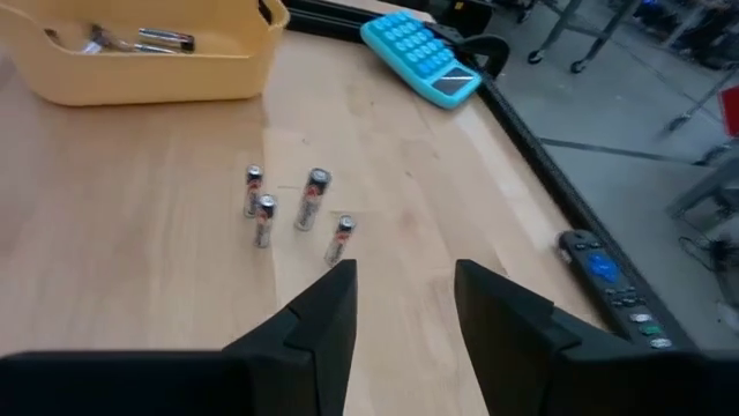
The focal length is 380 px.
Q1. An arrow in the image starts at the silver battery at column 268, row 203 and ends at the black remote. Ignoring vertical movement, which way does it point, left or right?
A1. right

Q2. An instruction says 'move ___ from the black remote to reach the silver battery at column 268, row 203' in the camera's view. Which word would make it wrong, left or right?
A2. right

